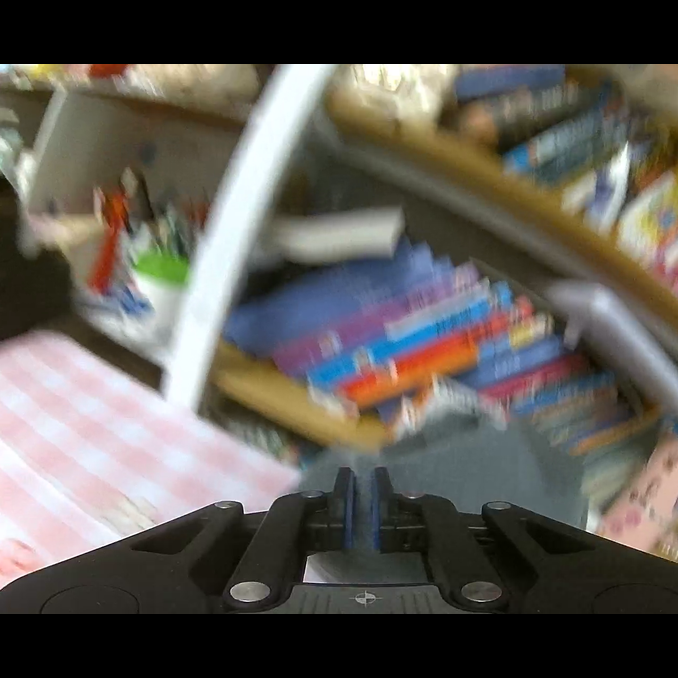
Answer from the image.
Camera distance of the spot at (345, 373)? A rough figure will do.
Approximately 42 cm
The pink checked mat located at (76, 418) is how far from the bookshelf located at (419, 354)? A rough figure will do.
Approximately 33 cm
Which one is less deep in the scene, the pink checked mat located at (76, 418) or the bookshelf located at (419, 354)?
The pink checked mat
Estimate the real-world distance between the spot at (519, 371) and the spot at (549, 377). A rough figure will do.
Approximately 4 cm
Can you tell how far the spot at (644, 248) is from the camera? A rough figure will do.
Approximately 33 cm
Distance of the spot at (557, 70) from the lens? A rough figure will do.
Approximately 29 cm
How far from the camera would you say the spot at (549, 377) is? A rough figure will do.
Approximately 38 cm
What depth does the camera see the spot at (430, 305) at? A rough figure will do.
Approximately 39 cm
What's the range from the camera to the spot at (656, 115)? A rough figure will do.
Approximately 29 cm
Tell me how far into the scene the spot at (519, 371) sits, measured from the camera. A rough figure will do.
Approximately 39 cm
